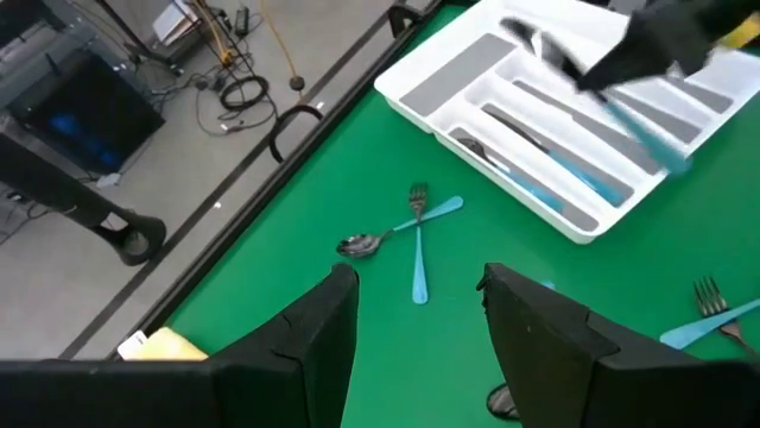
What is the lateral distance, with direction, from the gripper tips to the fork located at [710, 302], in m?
That's 0.296 m to the right.
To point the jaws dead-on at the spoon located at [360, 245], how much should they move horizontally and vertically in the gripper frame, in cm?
The sideways and vertical offset from the gripper's axis to the spoon located at [360, 245] is 4.0 cm to the left and 14.1 cm down.
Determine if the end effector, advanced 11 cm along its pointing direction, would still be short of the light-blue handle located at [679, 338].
Yes
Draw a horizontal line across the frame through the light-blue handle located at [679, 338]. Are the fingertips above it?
Yes.
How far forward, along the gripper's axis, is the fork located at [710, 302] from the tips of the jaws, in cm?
21.3 cm more.
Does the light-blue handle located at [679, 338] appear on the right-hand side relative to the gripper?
Yes
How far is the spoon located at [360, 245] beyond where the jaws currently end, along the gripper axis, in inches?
Roughly 13.5 in.
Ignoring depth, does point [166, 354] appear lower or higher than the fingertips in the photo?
Point [166, 354] is lower in the photo.
